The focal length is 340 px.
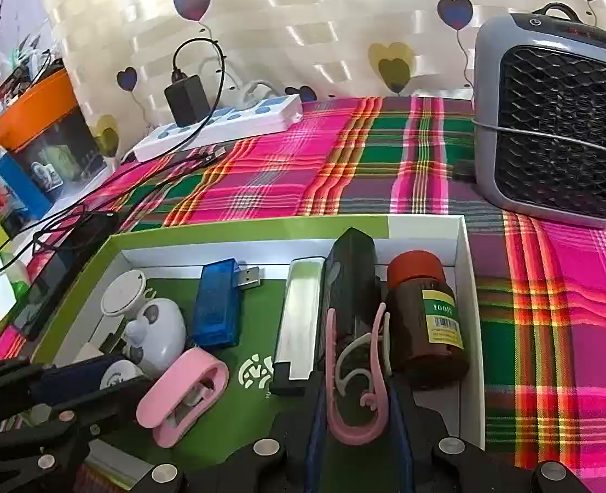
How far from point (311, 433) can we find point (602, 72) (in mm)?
209

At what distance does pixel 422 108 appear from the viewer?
36.5cm

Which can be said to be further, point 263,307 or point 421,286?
point 263,307

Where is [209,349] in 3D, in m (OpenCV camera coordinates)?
(-0.050, 0.052, 0.166)

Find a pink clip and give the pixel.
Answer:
(357, 374)

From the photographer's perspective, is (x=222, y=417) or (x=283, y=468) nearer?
(x=283, y=468)

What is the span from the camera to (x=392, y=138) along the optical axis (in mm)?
310

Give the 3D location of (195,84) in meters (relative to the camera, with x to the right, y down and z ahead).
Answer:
(-0.154, -0.226, 0.414)

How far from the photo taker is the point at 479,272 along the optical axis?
16.4 cm

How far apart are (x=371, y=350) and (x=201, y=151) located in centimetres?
36.9

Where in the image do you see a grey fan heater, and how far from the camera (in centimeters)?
(565, 122), 13.3 centimeters

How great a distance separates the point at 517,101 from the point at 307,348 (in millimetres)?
168

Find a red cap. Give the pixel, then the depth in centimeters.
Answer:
[416,268], 13.7 centimeters

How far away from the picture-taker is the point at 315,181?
0.270 m

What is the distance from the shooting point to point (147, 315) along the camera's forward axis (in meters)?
0.165

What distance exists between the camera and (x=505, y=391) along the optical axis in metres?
0.113

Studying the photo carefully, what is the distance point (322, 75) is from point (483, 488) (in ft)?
1.558

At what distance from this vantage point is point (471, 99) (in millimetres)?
369

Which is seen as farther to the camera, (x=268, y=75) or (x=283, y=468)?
(x=268, y=75)

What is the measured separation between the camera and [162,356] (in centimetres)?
15.4
